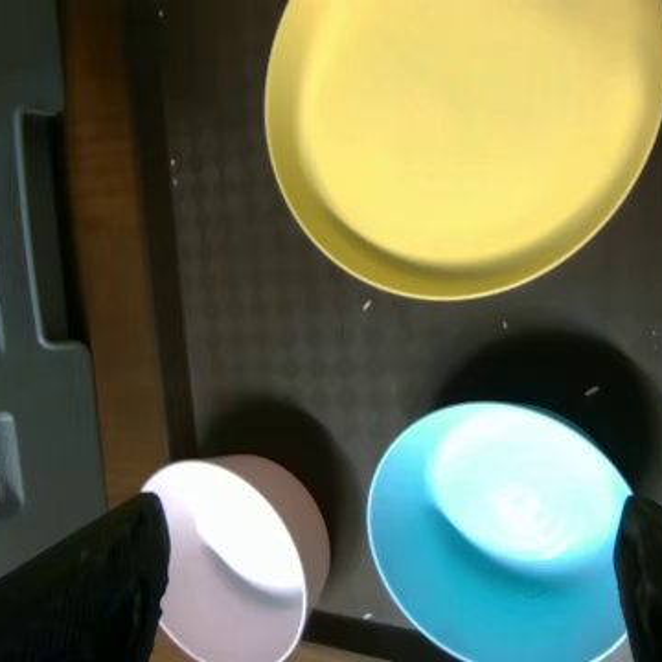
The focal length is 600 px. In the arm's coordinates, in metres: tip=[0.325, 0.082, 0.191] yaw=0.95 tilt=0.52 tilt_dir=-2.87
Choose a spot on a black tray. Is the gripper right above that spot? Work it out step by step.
Black tray: pixel (322, 368)
Where the gripper would land: (560, 361)
Gap right in the picture ≈ -0.126 m
Gap up in the picture ≈ -0.015 m
Picture right, in the arm's axes = (cos(yaw), sin(yaw)) = (cos(0.95), sin(0.95)) = (0.582, 0.813)
Picture up, in the arm's axes = (-sin(yaw), cos(yaw)) = (-0.813, 0.582)
Move = gap right × picture right + gap up × picture up = -0.126 × (0.582, 0.813) + (-0.015) × (-0.813, 0.582) = (-0.061, -0.111) m
New position = tip + move = (0.325, 0.082) + (-0.061, -0.111) = (0.264, -0.029) m
Length of the move = √((-0.061)² + (-0.111)²) = 0.127 m
Lined up (within 0.02 m)? 0.127 ≥ 0.02, so no
